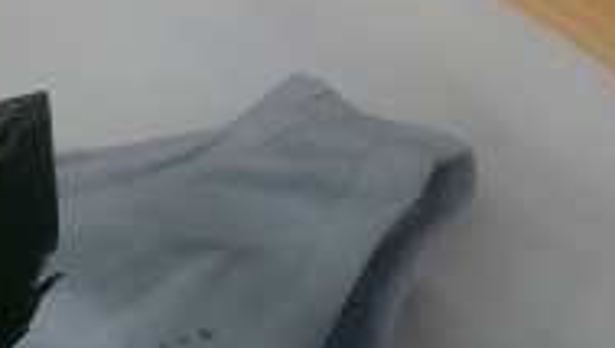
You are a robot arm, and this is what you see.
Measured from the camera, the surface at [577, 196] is 8.8 in away.
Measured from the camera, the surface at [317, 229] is 7.6 in away.
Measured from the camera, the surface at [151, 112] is 9.2 in away.
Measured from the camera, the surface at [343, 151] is 8.0 in away.
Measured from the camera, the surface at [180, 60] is 9.6 in away.
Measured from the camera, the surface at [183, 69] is 9.5 in away.
